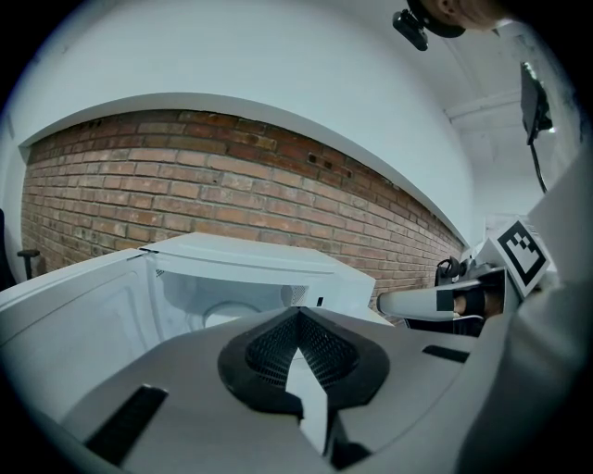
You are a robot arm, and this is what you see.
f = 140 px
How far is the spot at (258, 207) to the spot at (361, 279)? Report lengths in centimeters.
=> Roughly 40.0 centimeters
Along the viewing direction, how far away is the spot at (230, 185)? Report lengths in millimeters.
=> Roughly 444 millimeters
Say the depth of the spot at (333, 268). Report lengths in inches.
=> Roughly 11.0 inches
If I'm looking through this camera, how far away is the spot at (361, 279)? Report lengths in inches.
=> Roughly 10.6 inches
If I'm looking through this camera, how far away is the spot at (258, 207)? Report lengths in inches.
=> Roughly 19.2 inches
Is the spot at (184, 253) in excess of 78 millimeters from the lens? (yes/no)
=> Yes
